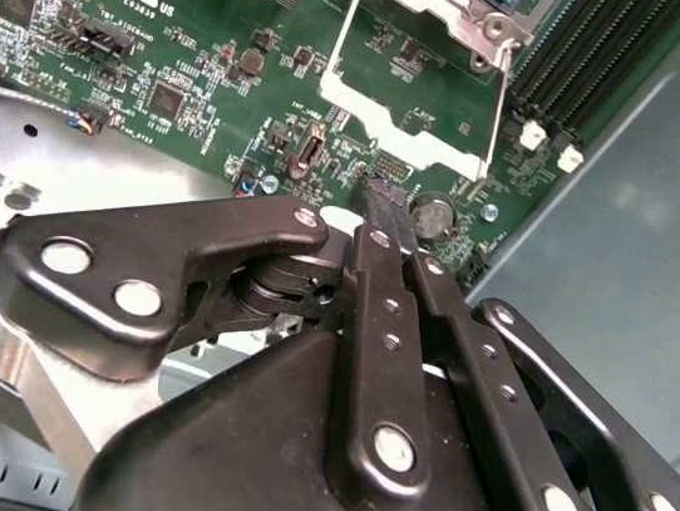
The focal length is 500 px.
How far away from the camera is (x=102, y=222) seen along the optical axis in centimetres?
8.1

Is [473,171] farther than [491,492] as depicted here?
Yes

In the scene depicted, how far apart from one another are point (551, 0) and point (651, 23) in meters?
0.042

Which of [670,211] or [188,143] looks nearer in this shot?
[670,211]

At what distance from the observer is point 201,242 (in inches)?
3.53

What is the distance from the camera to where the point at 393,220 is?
0.145 meters

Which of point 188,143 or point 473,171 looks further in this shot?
point 188,143

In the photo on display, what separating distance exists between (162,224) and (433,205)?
0.150 m

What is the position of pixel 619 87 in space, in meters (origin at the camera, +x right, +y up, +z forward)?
(0.113, 0.068, 0.198)

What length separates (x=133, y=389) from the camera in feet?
0.231

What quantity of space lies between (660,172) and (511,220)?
6.8cm

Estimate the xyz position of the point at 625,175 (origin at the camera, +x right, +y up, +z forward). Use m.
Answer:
(0.111, 0.031, 0.191)

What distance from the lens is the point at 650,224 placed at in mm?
172

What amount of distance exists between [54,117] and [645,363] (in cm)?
24.3

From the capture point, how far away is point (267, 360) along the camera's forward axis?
7.8cm

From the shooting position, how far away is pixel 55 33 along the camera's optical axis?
0.178 metres

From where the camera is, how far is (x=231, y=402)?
2.63 inches
